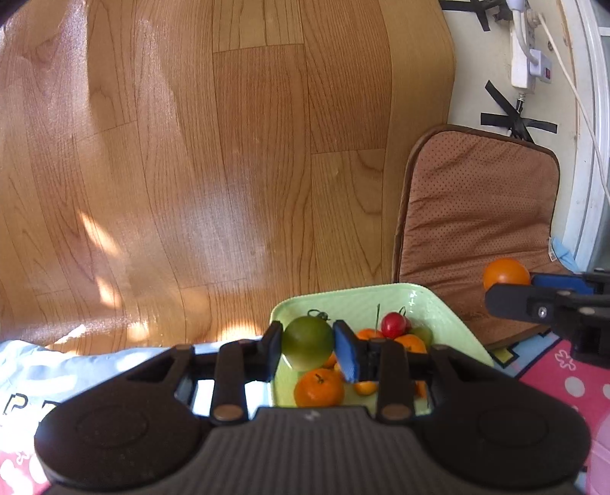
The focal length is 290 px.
Prompt: What is the distance between the camera and the surface at x=184, y=55? Answer in a sentence.
Response: From where the picture was taken, the surface at x=184, y=55 is about 20.3 cm away.

Prompt: Could you check which is nearer to the camera, the surface at x=552, y=267 or the surface at x=212, y=121? Answer in a sentence.
Response: From the camera's viewpoint, the closer of the surface at x=552, y=267 and the surface at x=212, y=121 is the surface at x=212, y=121.

Prompt: So how far away from us is the surface at x=96, y=222 in this picture? Answer in a sentence.
Response: Measured from the camera, the surface at x=96, y=222 is 26.6 cm away.

Prompt: please estimate depth for the surface at x=526, y=357
Answer in a sentence.
Response: The surface at x=526, y=357 appears at a camera distance of 23.2 cm.

Prompt: Say which is nearer to the lens: the surface at x=212, y=322 or the surface at x=127, y=436. Answer in a sentence.
Response: Between the surface at x=212, y=322 and the surface at x=127, y=436, the one more in the foreground is the surface at x=127, y=436.

Prompt: Using depth, how far is the surface at x=212, y=121 from the surface at x=526, y=357? Answer in a sentence.
Response: Measured in 3D, the distance from the surface at x=212, y=121 to the surface at x=526, y=357 is 41.1 cm.

